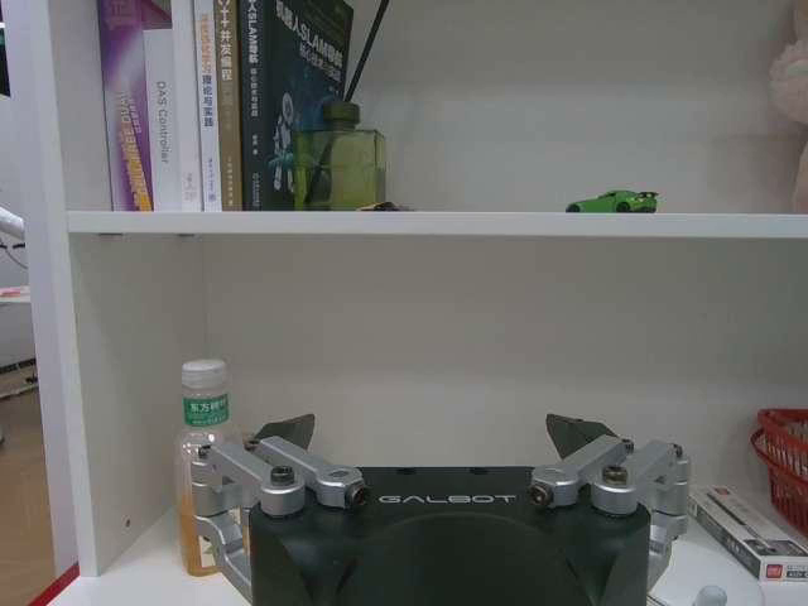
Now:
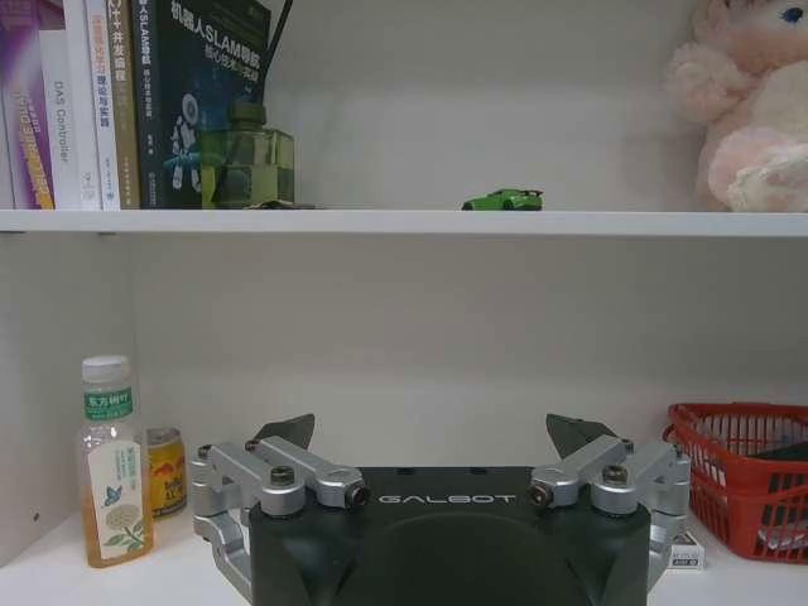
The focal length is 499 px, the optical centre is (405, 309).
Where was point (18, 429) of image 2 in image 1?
[113, 434]
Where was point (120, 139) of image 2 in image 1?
[224, 139]
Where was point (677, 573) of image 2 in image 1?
[788, 585]
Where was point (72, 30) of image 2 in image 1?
[178, 29]
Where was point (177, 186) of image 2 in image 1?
[277, 187]
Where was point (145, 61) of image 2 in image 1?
[253, 59]
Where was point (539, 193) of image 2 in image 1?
[654, 195]
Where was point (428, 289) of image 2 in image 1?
[509, 292]
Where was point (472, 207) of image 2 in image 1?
[579, 209]
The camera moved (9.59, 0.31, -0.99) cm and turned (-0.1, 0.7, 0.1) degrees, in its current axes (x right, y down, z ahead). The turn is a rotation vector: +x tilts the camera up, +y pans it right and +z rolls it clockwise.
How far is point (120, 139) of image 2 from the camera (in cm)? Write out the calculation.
Match in image 1: (224, 139)
Lens distortion: small
With the camera's turn undone = (224, 139) rotated by (0.1, -0.7, -0.1) degrees = (217, 138)
Shift in x = 217 − 120 = 97 px
Pixels from centre = 217 − 405 = -188 px
Depth = (focal length × move right − pixels from centre × move ahead) / shift = (499 × 9.59 − (-188) × (-0.99)) / 97 = (4785.41 − 186.12) / 97 = 4599.29 / 97 = 47.4 cm
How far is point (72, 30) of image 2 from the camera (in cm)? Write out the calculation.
Match in image 1: (178, 29)
Lens distortion: small
With the camera's turn undone = (178, 29) rotated by (0.1, -0.7, -0.1) degrees = (170, 27)
Shift in x = 170 − 72 = 98 px
Pixels from centre = 170 − 405 = -235 px
Depth = (focal length × move right − pixels from centre × move ahead) / shift = (499 × 9.59 − (-235) × (-0.99)) / 98 = (4785.41 − 232.65) / 98 = 4552.76 / 98 = 46.5 cm
